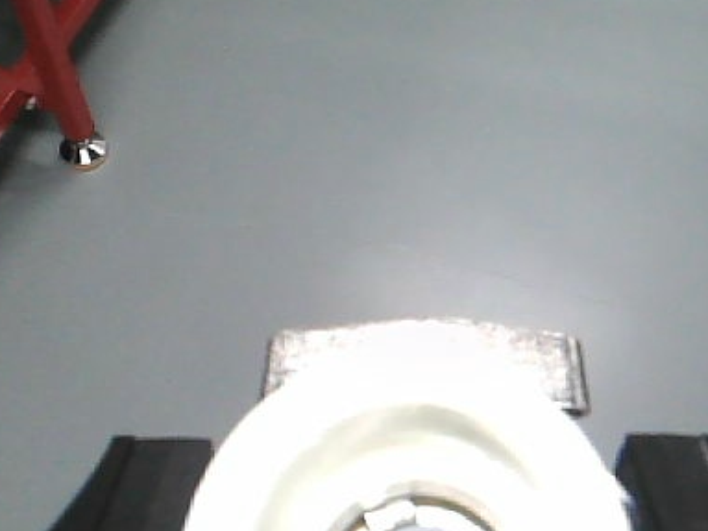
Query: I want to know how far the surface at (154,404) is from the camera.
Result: 133.1 centimetres
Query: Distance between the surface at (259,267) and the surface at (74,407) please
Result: 33.9 centimetres
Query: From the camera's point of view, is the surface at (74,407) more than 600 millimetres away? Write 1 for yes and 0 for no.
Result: 1
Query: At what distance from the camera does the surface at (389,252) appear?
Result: 146.0 centimetres
